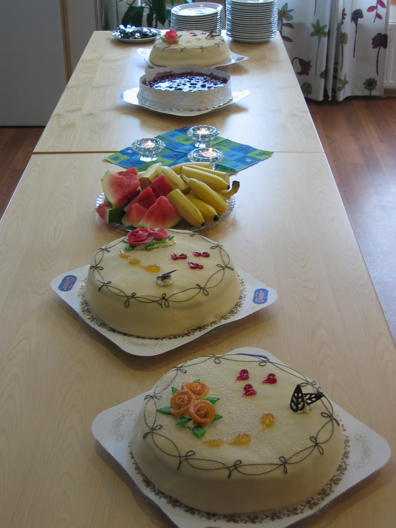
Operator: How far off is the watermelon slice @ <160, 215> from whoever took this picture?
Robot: 1.61 m.
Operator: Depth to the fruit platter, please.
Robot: 1.65 m.
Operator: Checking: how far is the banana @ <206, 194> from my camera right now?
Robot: 1.65 m.
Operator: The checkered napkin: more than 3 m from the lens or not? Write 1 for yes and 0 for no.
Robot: 0
